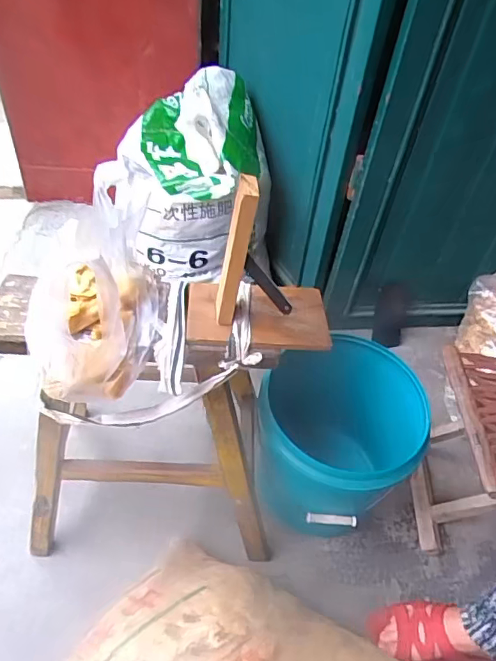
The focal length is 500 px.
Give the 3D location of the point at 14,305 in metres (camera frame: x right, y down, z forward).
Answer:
(-0.286, -0.031, 0.608)

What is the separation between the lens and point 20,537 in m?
0.83

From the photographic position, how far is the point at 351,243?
1041mm

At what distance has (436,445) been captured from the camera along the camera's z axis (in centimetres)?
100.3

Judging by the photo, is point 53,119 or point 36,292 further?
point 53,119

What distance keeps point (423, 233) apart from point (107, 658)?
0.93 meters

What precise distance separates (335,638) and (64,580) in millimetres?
445

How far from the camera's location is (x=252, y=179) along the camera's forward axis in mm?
500

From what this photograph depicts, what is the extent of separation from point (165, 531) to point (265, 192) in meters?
0.69

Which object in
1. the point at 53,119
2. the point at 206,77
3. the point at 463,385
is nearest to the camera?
the point at 463,385

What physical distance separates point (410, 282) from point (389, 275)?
60mm

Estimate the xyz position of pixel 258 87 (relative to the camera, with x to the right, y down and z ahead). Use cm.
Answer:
(2.4, -54.4, 111.1)

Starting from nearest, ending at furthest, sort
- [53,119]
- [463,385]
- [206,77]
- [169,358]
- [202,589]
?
[169,358]
[202,589]
[463,385]
[206,77]
[53,119]

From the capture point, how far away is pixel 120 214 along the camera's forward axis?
26.73 inches

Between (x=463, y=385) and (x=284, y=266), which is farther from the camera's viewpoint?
(x=284, y=266)

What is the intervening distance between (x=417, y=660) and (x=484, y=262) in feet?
2.63

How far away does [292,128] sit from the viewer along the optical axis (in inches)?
46.80

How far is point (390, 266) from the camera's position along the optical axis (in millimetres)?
1104

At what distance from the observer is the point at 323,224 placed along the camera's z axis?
1069 mm

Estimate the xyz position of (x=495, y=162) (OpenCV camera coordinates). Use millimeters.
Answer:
(487, -330, 976)

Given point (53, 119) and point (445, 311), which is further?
point (53, 119)

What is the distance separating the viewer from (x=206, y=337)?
0.59 m

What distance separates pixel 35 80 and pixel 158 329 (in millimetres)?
1071
